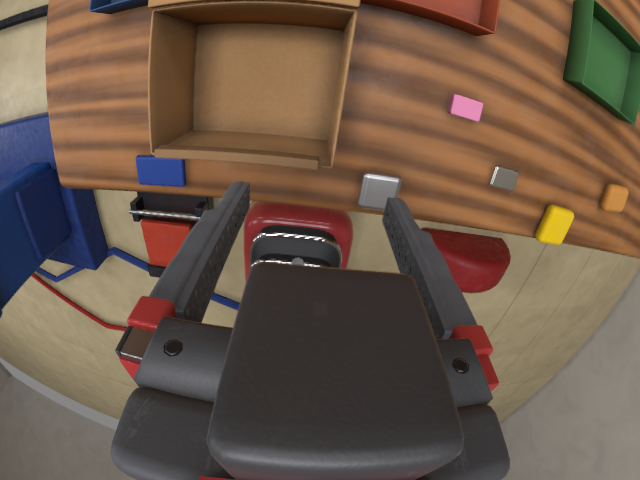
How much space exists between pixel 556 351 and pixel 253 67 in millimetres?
3444

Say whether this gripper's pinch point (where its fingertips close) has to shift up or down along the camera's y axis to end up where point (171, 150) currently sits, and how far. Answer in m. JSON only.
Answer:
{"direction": "up", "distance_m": 0.067}

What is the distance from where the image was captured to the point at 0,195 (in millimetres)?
626

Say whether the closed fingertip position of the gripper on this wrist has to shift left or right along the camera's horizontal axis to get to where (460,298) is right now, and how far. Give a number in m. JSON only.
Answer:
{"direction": "right", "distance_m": 0.053}

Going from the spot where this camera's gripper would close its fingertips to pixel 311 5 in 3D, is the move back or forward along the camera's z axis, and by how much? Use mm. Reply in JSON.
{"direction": "forward", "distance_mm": 25}

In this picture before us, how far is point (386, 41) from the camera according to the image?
11.87 inches

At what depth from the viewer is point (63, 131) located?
13.47 inches

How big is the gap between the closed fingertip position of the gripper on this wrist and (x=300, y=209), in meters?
0.92

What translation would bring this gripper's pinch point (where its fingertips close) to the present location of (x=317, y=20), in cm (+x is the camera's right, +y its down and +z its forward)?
(-0.2, -22.0, 8.5)

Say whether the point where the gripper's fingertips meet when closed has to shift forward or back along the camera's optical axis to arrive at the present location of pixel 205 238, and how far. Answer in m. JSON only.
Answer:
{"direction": "back", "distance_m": 0.060}

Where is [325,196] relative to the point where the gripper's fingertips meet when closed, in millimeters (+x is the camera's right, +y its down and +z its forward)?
(9, -43, 258)

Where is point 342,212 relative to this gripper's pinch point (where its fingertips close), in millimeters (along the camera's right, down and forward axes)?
(90, -86, 953)

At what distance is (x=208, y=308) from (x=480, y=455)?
1.80 meters

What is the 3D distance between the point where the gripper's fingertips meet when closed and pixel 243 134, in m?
0.24

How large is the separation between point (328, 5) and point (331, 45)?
11.9 cm

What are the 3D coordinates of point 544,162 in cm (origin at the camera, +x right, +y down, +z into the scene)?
(39.2, -13.5, 37.9)

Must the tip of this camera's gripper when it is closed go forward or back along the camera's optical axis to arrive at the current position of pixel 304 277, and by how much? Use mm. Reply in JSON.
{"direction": "back", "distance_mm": 119}

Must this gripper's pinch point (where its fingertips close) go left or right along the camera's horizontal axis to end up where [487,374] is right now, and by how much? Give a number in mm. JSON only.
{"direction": "right", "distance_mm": 50}

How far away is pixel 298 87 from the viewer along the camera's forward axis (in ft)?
1.10

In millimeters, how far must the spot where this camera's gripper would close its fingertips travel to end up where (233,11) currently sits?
237
